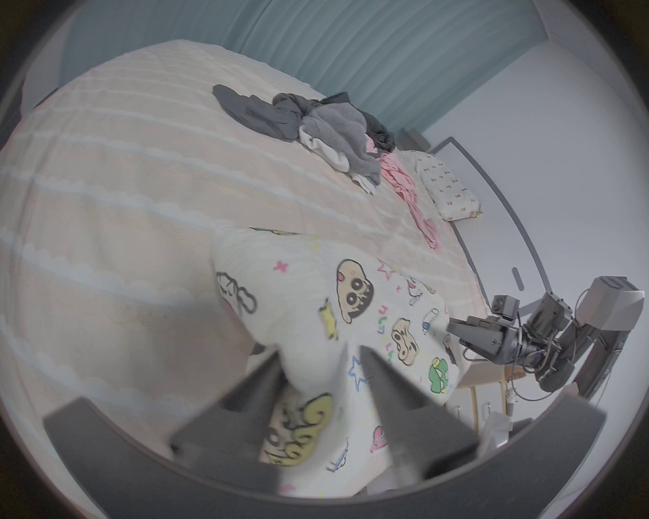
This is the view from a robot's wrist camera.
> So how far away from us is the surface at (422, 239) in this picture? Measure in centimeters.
Estimated at 47.7 centimeters.
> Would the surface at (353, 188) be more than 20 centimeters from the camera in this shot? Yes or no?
yes
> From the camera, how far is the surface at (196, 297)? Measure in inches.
4.5 inches, roughly.
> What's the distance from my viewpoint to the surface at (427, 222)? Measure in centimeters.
Depth: 55.4 centimeters.
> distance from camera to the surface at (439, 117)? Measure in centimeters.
Depth: 122.1 centimeters.
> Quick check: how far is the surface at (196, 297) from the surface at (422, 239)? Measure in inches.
The distance is about 21.3 inches.
